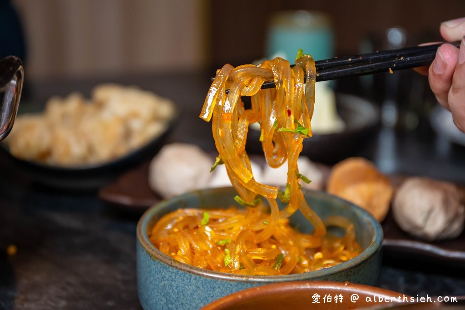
How far is the dark bowl in background at (340,141) away from the teal container in background at (299,35)?
A: 46.7 centimetres
B: 31.3 centimetres
C: 20.9 centimetres
D: 14.0 centimetres

B: 31.3 centimetres

open gripper how much for the teal container in background at (299,35)?
A: 4.1 centimetres
B: 7.7 centimetres
C: 2.2 centimetres
D: 1.1 centimetres

B: 7.7 centimetres

In this picture, how far from the camera is the bowl rim at (255,279)?
A: 24.5 centimetres
B: 35.9 centimetres

B: 35.9 centimetres

Depth of the black chopstick at (373,63) from the viewer?
A: 64.9 centimetres
B: 41.9 centimetres

B: 41.9 centimetres

